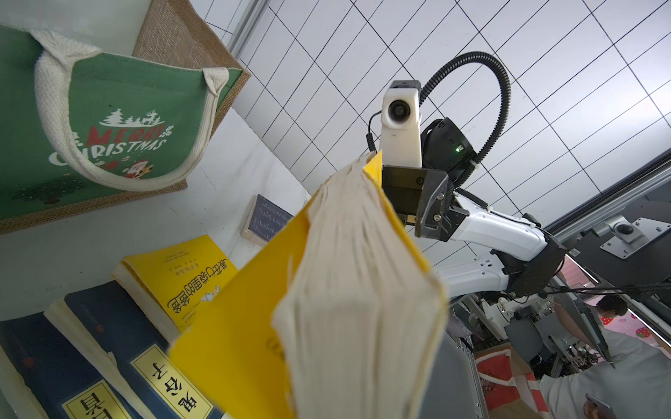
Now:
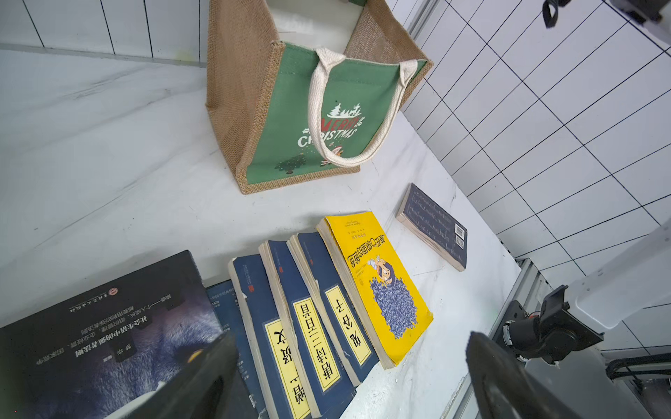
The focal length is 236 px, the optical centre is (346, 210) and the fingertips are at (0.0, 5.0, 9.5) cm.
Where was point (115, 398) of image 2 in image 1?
out of view
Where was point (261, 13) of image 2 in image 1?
out of view
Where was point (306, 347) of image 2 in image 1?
out of view
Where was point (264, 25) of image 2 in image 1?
out of view
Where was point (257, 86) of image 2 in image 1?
out of view
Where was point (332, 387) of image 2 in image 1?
out of view
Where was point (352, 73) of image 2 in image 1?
[125, 72]
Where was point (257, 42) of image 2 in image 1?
out of view
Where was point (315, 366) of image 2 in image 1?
out of view
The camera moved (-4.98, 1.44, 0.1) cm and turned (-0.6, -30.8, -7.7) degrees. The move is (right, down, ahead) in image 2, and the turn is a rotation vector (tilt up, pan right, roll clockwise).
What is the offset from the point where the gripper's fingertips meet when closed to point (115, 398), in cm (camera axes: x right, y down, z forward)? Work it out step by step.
Same point in image 1: out of view, so can't triangulate
Estimated depth ≈ 18.4 cm
Right of the camera ≈ -18.2 cm
Down from the camera ≈ 13.7 cm
Offset = (right, down, depth) − fingertips = (-18.2, 13.7, 18.4) − (0.0, 5.0, 9.5) = (-18.2, 8.7, 8.9) cm
Between the fingers? no
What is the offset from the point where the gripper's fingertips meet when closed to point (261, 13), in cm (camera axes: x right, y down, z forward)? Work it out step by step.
Same point in image 1: out of view, so can't triangulate
Estimated depth ≈ 21.5 cm
Right of the camera ≈ -7.8 cm
Down from the camera ≈ -16.9 cm
Offset = (right, down, depth) − fingertips = (-7.8, -16.9, 21.5) − (0.0, 5.0, 9.5) = (-7.8, -21.9, 12.0) cm
Between the fingers? no
